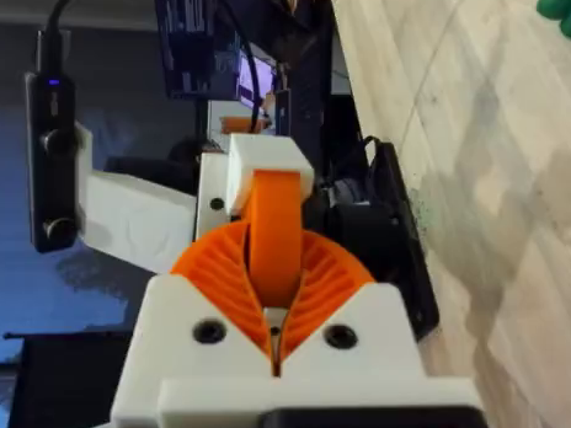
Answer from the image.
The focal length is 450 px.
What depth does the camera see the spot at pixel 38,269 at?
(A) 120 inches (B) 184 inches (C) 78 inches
C
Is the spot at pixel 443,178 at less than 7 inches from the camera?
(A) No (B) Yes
A
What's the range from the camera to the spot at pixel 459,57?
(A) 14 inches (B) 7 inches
A
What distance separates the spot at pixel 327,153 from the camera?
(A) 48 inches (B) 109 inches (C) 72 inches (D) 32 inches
D
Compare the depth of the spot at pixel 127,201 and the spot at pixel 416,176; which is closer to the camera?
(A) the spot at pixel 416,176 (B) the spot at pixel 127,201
B
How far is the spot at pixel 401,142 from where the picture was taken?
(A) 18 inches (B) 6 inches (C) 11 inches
A
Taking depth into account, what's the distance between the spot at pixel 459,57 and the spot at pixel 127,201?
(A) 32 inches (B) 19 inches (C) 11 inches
C
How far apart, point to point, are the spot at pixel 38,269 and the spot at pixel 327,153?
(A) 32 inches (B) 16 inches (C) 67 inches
C
